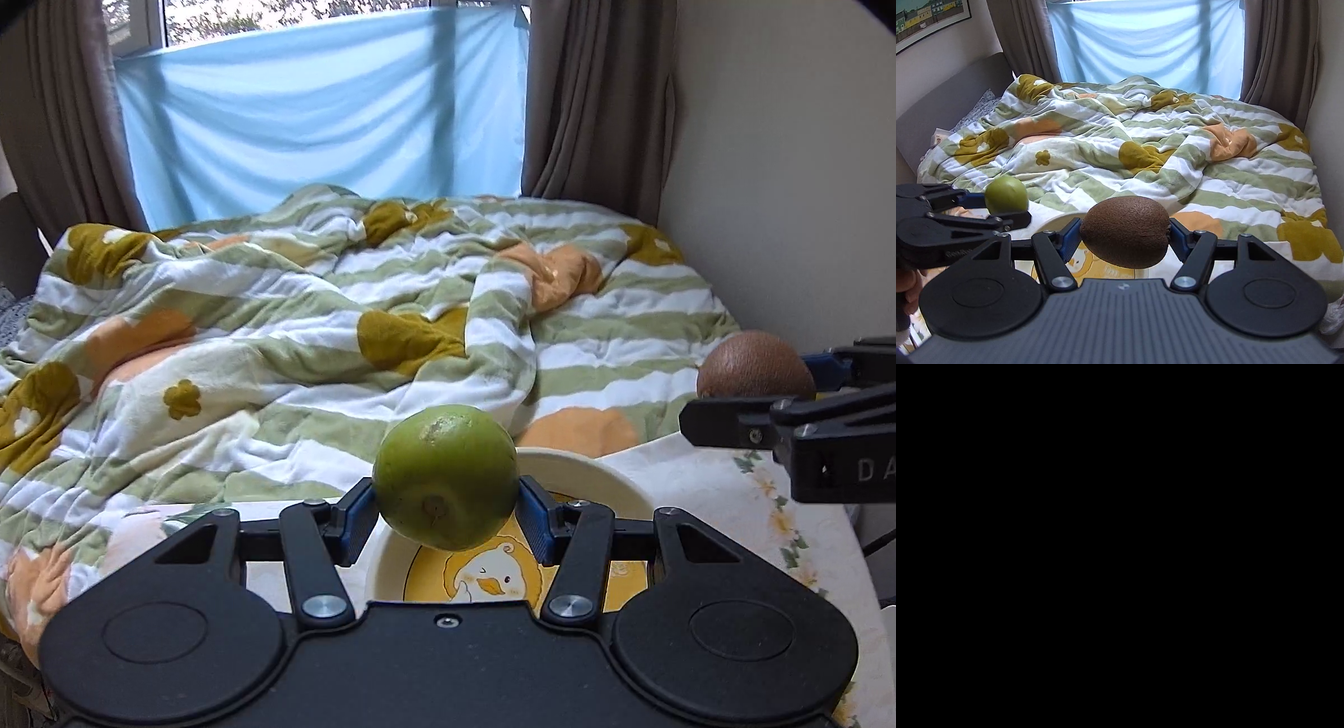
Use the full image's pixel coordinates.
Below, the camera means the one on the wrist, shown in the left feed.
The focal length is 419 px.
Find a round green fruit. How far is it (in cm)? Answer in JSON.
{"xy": [446, 476], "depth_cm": 11.4}
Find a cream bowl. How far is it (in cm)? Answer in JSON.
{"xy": [594, 471], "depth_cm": 26.3}
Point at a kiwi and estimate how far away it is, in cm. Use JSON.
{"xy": [756, 365], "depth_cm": 12.0}
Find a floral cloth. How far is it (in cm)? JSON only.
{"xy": [745, 504], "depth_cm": 27.0}
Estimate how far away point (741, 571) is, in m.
0.061
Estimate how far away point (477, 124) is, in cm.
112.6
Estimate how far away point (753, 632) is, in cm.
4.4
